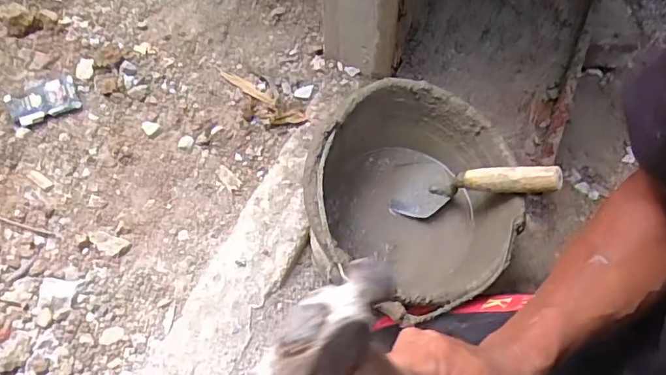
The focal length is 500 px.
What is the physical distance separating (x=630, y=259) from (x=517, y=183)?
218mm

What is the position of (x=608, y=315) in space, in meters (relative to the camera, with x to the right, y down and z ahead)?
(0.209, 0.097, 0.381)

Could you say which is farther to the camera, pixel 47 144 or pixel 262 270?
pixel 47 144

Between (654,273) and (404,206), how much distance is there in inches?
13.73

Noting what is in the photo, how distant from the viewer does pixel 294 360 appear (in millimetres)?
217

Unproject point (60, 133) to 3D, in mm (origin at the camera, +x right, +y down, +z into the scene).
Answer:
(-472, -93, 869)

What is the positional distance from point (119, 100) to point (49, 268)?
0.328 meters

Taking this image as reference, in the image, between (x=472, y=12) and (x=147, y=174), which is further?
(x=472, y=12)

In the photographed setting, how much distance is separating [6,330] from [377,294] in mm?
650

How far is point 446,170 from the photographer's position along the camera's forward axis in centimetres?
72.7

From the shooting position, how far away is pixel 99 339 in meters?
0.678

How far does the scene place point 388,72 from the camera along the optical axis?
0.915m

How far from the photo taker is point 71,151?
0.852 m

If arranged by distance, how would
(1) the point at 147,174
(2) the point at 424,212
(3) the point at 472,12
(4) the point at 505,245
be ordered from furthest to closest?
1. (3) the point at 472,12
2. (1) the point at 147,174
3. (2) the point at 424,212
4. (4) the point at 505,245

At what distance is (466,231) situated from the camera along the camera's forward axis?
66.1 cm

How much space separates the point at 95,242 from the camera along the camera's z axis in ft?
2.505

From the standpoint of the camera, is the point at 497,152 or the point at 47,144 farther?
the point at 47,144

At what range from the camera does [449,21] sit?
36.07 inches

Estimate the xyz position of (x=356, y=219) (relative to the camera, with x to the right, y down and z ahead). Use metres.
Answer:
(0.033, 0.044, 0.701)

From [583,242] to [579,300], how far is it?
0.055 metres

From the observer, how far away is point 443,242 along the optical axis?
0.671 meters

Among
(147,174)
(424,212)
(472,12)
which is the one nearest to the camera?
(424,212)

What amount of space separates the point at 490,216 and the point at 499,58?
0.388 metres
